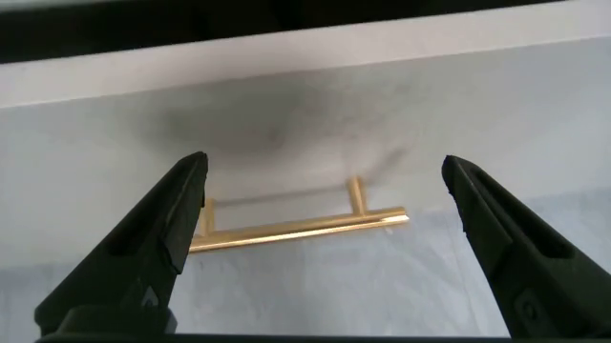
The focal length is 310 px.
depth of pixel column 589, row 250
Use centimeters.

62.7 cm.

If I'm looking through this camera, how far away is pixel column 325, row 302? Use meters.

0.559 m.

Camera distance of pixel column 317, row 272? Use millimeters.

564 mm.

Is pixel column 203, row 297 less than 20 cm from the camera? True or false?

False.

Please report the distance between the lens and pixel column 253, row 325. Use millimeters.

568 mm.

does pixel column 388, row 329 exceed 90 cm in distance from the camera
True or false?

False.

